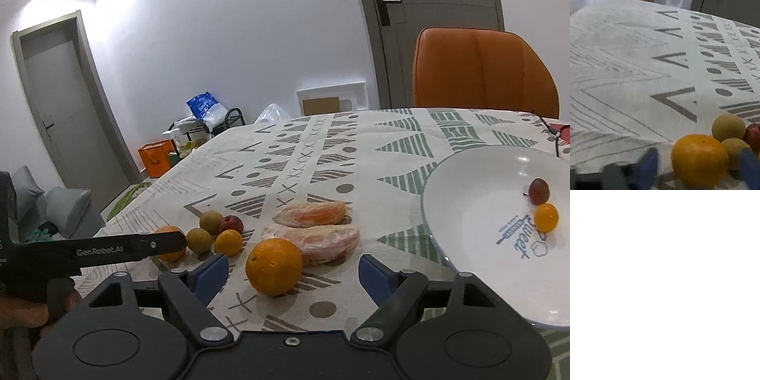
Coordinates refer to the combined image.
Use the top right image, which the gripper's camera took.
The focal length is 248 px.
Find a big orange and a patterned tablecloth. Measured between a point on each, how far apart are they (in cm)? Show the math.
Big orange: pixel (699, 159), depth ~ 15.0 cm
Patterned tablecloth: pixel (587, 71), depth ~ 22.4 cm
Offset across the image ~ 12.7 cm
Depth offset = 22.4 - 15.0 = 7.4 cm
Total distance = sqrt(offset across the image**2 + depth offset**2) = sqrt(12.7**2 + 7.4**2) = 14.7 cm
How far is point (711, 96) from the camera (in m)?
0.241
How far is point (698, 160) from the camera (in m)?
0.150
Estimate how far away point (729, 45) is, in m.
0.375
